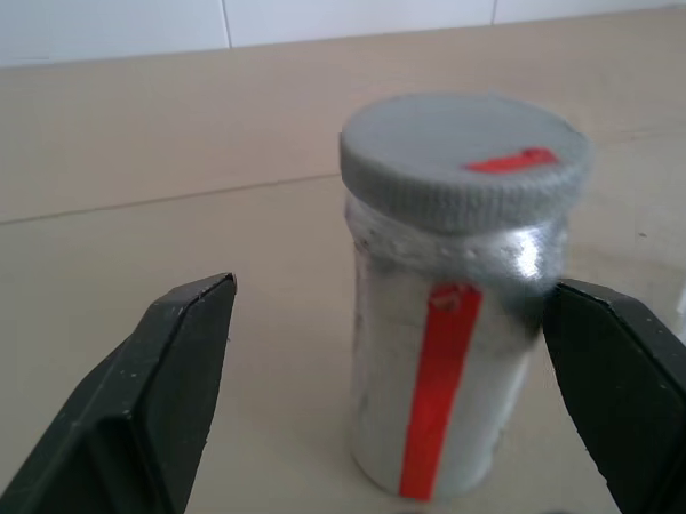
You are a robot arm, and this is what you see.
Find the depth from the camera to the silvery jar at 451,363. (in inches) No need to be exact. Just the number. 4
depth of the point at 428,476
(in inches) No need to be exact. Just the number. 5
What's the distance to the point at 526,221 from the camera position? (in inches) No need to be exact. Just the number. 3
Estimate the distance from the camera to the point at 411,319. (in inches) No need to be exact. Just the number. 4
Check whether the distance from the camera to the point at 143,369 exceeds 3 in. No
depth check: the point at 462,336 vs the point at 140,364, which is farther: point at 462,336
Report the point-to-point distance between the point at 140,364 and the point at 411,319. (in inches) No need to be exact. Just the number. 2
